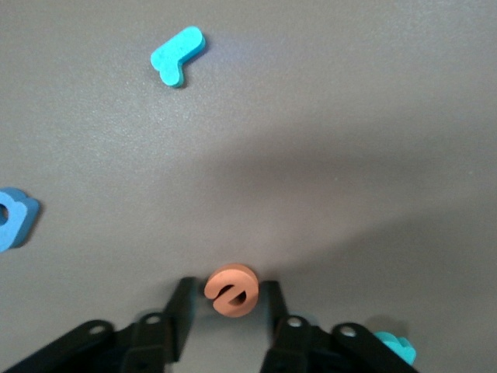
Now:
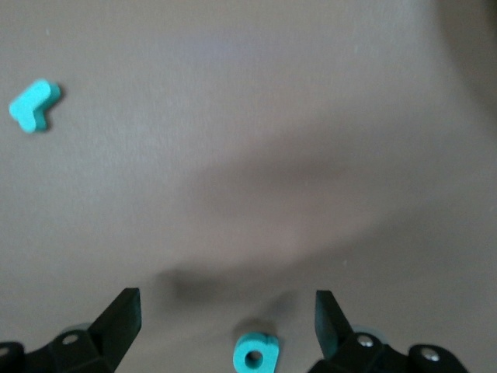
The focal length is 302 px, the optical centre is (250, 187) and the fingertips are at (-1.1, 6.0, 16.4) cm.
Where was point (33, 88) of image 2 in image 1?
[182, 36]
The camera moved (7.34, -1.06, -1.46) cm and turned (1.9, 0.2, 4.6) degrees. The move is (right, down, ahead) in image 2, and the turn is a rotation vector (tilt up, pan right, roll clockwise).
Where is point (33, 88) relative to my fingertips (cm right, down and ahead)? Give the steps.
In image 1: (182, 36)
Lens distortion: small
With the camera's turn undone = (182, 36) rotated by (-1.9, -0.2, -4.6) degrees = (171, 54)
Parallax in x = 171 - 33 = 138 px
Pixels from centre = 171 - 250 = -79 px
Depth = (focal length · move right - pixels from centre · move ahead) / parallax = (302 · 7.34 - (-79) · (-1.46)) / 138 = (2216.68 - 115.34) / 138 = 2101.34 / 138 = 15.2 cm
Right of the camera ≈ -11.1 cm
Down from the camera ≈ -5.1 cm
From the fingertips = (right, down, depth) - fingertips = (-11.1, -5.1, 15.2) - (-1.1, 6.0, 16.4) = (-10.0, -11.1, -1.2) cm
Between the fingers? no
